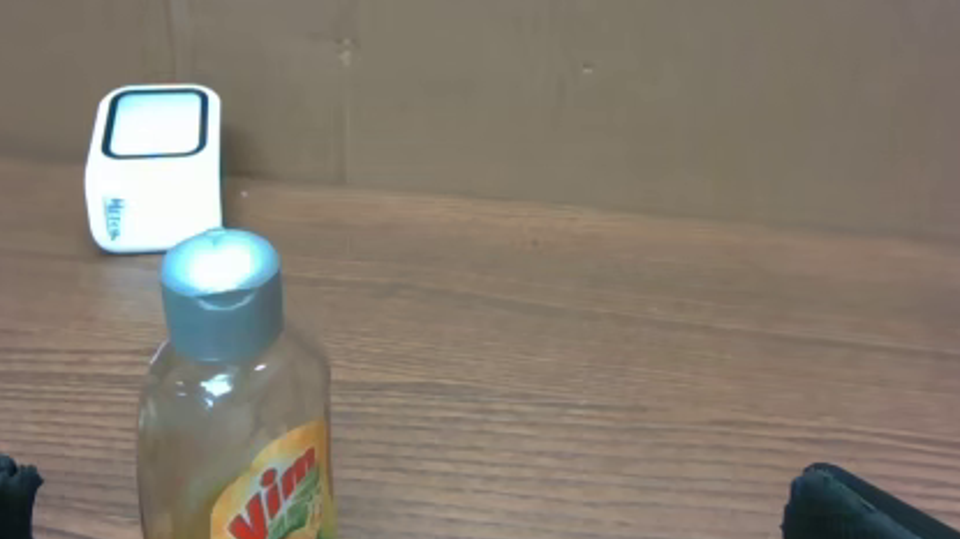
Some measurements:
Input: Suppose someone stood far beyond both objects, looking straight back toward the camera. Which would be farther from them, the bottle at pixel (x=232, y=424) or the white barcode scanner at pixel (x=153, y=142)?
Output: The bottle
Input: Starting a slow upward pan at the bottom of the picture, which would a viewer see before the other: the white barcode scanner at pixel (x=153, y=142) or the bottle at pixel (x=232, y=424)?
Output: The bottle
